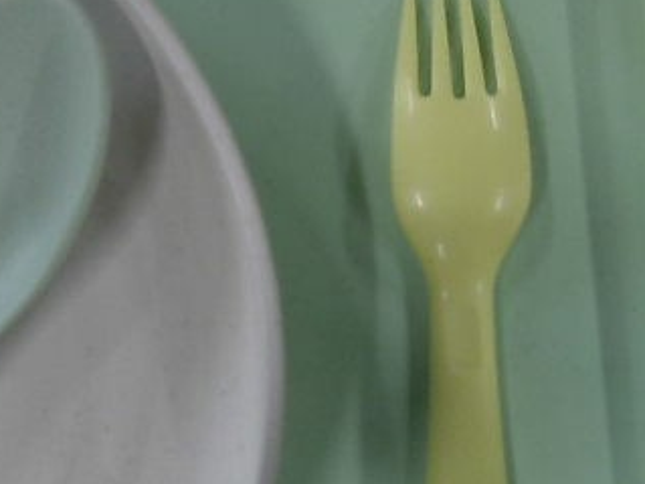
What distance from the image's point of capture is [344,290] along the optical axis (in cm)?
17.8

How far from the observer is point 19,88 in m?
0.18

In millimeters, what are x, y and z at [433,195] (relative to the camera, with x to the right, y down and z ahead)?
(21, -9, 174)

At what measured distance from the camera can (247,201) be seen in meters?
0.17

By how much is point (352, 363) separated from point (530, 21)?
7.2 centimetres

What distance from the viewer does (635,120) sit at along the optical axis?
0.17 m

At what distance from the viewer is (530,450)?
17.7 centimetres

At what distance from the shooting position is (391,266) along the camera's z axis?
177 millimetres

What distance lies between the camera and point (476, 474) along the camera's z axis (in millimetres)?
176

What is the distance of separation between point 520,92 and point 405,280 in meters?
0.04

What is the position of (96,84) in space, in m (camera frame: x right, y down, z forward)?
(-0.040, -0.028, 0.175)

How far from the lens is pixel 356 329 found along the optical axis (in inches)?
7.03

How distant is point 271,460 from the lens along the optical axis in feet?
0.59

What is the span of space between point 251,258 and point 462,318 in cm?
4.1

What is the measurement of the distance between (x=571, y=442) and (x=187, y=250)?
0.08m

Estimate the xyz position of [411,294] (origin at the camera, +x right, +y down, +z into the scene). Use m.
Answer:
(0.017, 0.010, 0.177)

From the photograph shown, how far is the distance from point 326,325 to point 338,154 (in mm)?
32

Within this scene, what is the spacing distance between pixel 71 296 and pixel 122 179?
24 millimetres
